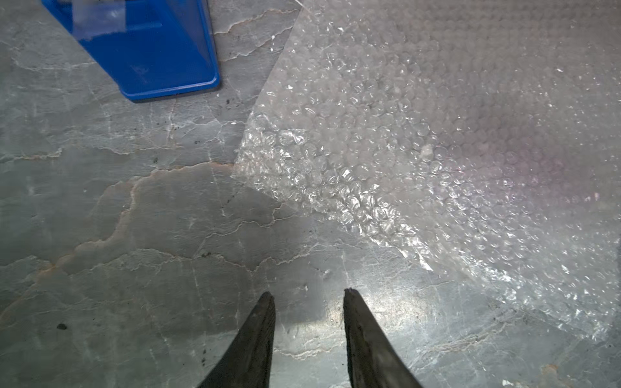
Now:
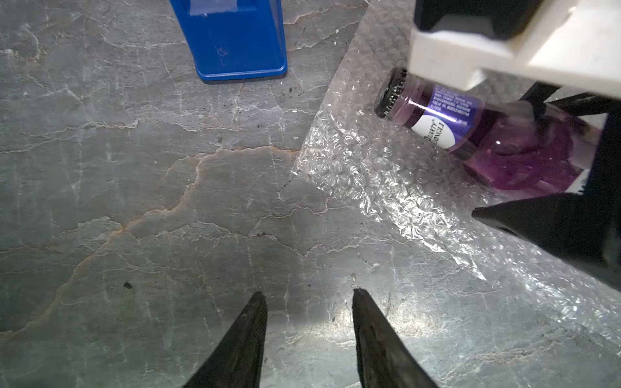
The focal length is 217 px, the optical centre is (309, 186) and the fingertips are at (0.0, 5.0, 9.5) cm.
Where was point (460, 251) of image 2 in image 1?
[404, 244]
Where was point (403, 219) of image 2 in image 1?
[347, 216]
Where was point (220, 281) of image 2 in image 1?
[165, 308]
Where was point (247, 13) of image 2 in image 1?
[152, 29]
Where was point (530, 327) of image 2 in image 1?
[482, 312]
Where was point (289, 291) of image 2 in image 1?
[240, 309]
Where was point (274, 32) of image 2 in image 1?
[193, 45]
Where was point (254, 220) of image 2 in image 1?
[198, 240]
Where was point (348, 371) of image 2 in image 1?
[307, 383]
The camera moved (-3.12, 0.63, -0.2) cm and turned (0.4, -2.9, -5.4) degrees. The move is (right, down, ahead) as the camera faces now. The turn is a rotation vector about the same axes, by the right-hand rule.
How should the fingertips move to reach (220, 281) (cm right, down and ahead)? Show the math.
Match in image 1: (165, 308)
Lens distortion: small
Corrected for the turn = (165, 308) rotated by (-0.4, 2.9, 5.4) degrees = (169, 293)
Shift in x = 169 - 220 = -51 px
Pixels from centre = 169 - 309 = -140 px
Depth = (focal length * move right - pixels from centre * move ahead) / shift = (217 * (-3.12) - (-140) * (-0.2)) / (-51) = (-677.04 - 28) / (-51) = -705.04 / (-51) = 13.8 cm
Right of the camera ~ -5.6 cm
Down from the camera ~ 5.6 cm
From the fingertips = (right, down, depth) - fingertips = (-5.6, 5.6, 13.8) - (0.0, 5.0, 9.5) = (-5.6, 0.6, 4.3) cm
Between the fingers? no
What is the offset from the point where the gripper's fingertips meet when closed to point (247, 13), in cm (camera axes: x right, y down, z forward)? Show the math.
Match in image 1: (152, 29)
Lens distortion: small
Corrected for the turn = (152, 29) rotated by (-0.4, 2.9, 5.4) degrees = (183, 23)
Shift in x = 183 - 247 = -64 px
Pixels from centre = 183 - 309 = -126 px
Depth = (focal length * move right - pixels from centre * move ahead) / shift = (217 * (-3.12) - (-126) * (-0.2)) / (-64) = (-677.04 - 25.2) / (-64) = -702.24 / (-64) = 11.0 cm
Right of the camera ~ -3.1 cm
Down from the camera ~ -8.2 cm
From the fingertips = (right, down, depth) - fingertips = (-3.1, -8.2, 11.0) - (0.0, 5.0, 9.5) = (-3.1, -13.2, 1.5) cm
Between the fingers? no
